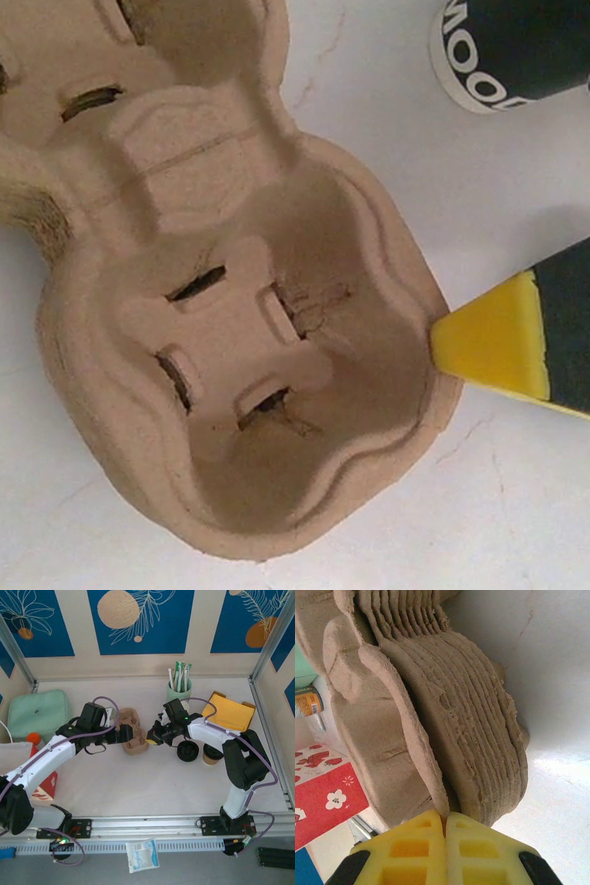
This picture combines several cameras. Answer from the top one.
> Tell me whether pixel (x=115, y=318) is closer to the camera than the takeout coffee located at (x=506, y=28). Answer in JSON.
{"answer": true}
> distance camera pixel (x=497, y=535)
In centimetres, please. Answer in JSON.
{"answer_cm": 31.7}
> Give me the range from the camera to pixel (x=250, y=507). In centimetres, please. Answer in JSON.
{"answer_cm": 17.3}
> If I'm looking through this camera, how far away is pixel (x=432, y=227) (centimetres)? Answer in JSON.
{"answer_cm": 32.1}
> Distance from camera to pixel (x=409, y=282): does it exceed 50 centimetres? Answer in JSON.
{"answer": false}
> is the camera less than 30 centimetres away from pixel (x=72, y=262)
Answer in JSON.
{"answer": true}
